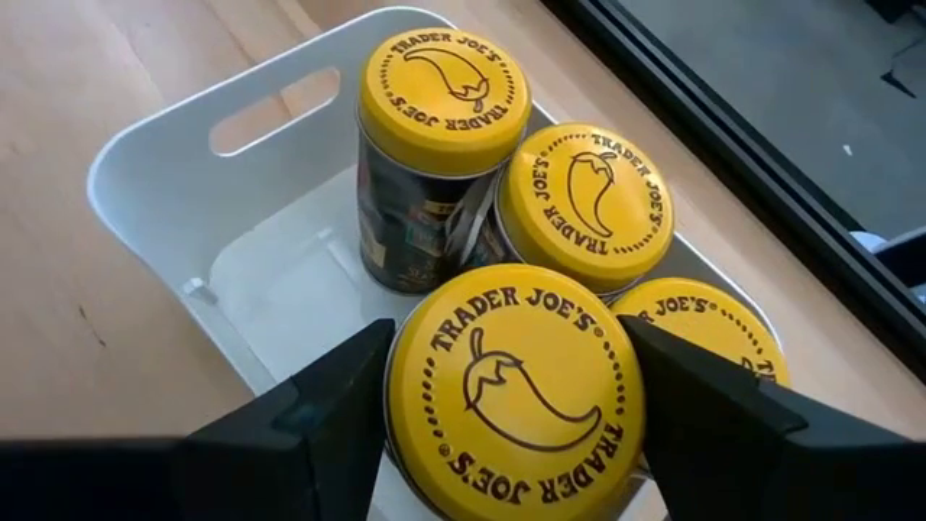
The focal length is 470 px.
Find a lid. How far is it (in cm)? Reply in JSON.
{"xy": [515, 384], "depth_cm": 8.1}
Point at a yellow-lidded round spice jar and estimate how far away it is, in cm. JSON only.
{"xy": [444, 94], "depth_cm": 12.3}
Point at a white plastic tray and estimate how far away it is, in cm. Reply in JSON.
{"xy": [236, 222], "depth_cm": 20.4}
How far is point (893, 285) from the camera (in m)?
0.252
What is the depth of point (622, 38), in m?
0.293
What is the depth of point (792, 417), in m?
0.062
